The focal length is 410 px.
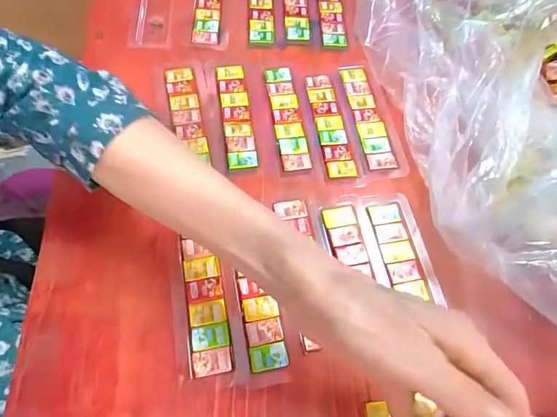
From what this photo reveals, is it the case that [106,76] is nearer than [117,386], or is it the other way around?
[106,76]

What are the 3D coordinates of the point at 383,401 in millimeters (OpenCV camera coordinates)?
(71, 130, 275)

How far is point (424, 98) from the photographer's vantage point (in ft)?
1.250

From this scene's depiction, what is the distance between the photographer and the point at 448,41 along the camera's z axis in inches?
15.17

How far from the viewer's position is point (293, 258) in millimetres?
196

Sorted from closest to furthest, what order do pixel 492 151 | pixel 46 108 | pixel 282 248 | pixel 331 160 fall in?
pixel 282 248 < pixel 46 108 < pixel 492 151 < pixel 331 160

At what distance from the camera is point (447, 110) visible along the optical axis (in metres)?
0.346

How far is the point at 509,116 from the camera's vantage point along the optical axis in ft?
1.105

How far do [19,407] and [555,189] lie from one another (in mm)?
370

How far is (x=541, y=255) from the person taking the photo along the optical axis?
28.0 cm

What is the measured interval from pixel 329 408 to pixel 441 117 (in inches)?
9.61

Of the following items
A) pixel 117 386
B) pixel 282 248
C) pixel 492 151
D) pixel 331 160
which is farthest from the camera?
pixel 331 160

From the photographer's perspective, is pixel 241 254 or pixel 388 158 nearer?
pixel 241 254

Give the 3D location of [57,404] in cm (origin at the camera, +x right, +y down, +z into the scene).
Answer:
(-14.6, 12.9, 26.8)

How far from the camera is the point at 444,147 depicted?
0.330 m

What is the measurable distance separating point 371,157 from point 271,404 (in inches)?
8.66

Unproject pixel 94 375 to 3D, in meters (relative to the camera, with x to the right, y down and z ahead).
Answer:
(-0.126, 0.114, 0.278)

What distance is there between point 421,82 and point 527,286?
0.202 metres

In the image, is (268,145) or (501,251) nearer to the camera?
(501,251)

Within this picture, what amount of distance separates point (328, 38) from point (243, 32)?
0.092m

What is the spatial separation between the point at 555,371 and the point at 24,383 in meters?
0.378

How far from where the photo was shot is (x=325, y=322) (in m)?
0.187

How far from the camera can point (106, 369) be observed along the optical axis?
280mm
